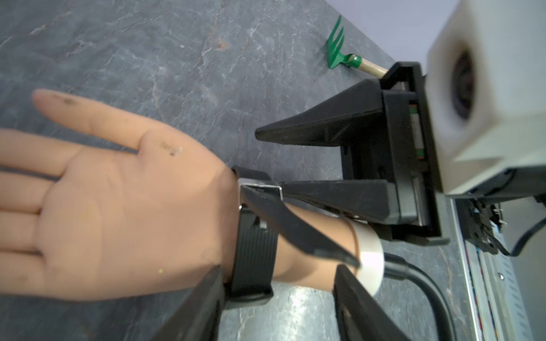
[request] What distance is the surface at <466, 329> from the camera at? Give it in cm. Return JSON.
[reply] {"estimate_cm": 21.9}
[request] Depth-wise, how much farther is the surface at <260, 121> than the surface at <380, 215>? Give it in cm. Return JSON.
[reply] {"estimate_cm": 11.8}
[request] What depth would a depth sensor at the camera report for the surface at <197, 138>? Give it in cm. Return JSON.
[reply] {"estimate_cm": 17.2}
